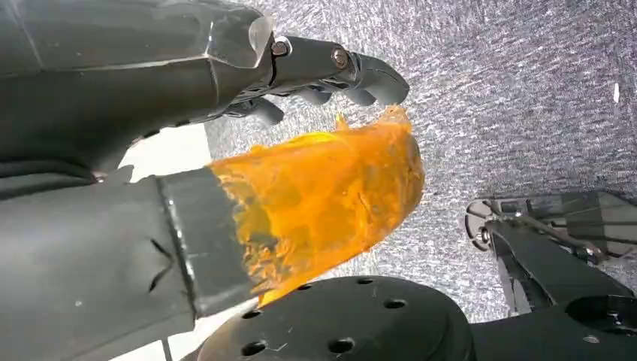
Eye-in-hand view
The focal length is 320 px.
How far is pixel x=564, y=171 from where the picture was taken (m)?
Looks like 0.450 m.

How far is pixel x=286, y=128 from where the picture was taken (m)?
Looks like 0.872 m.

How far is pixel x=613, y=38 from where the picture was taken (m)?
Looks like 0.395 m.

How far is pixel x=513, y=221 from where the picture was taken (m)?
Looks like 0.461 m.

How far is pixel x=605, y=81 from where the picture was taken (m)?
Looks like 0.406 m.

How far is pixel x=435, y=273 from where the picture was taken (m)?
Looks like 0.630 m.

